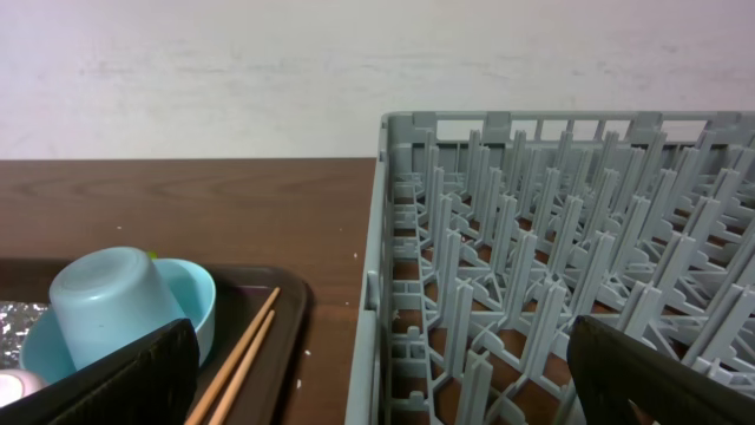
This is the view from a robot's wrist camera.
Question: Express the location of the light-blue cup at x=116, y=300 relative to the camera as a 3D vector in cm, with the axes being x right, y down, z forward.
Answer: [-15.7, 5.4, 23.1]

